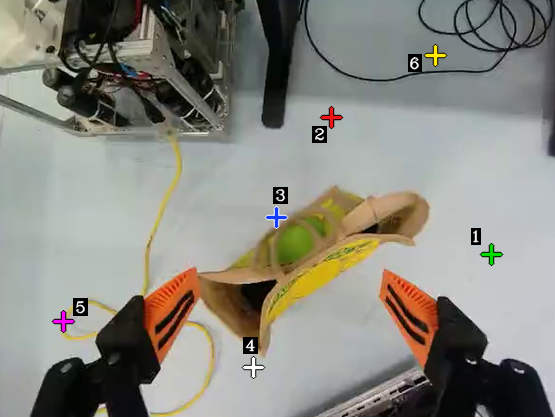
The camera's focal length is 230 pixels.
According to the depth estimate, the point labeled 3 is 28.7 inches from the camera.
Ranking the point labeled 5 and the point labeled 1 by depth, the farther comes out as the point labeled 5.
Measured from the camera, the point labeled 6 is 27.7 inches away.
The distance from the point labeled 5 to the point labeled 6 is 59.9 inches.
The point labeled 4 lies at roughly 27.5 inches from the camera.
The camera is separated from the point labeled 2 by 28.8 inches.
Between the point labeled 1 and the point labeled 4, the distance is 31.8 inches.
